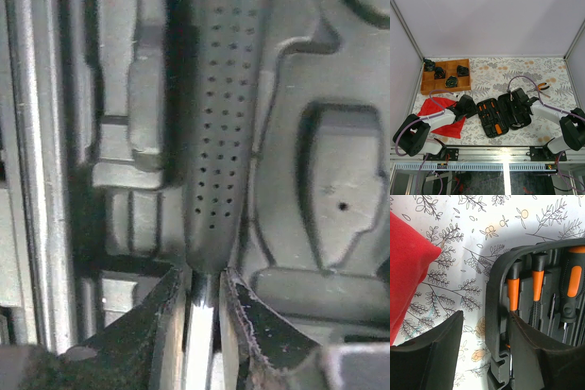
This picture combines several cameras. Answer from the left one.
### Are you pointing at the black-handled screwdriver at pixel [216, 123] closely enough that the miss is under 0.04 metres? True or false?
false

